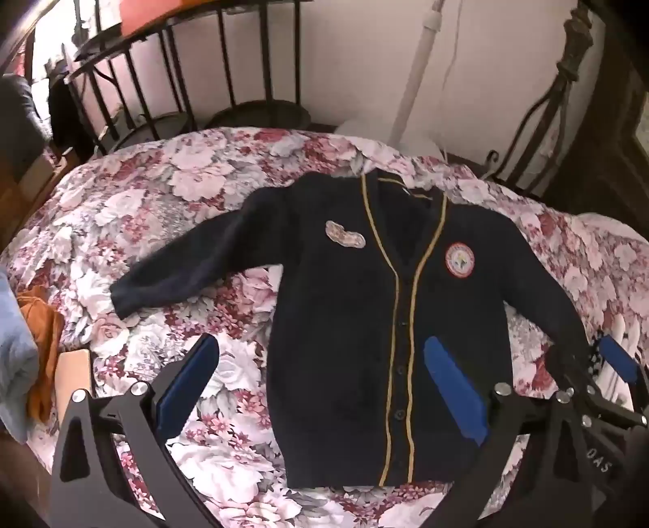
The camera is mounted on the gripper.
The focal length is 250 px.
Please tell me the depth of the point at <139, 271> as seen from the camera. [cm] About 28.9 cm
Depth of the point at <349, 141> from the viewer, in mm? About 411 mm
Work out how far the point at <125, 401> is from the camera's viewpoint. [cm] About 5.3 cm
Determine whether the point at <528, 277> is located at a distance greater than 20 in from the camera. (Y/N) N
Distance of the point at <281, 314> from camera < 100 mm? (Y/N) N
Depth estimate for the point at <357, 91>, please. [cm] About 66.4 cm
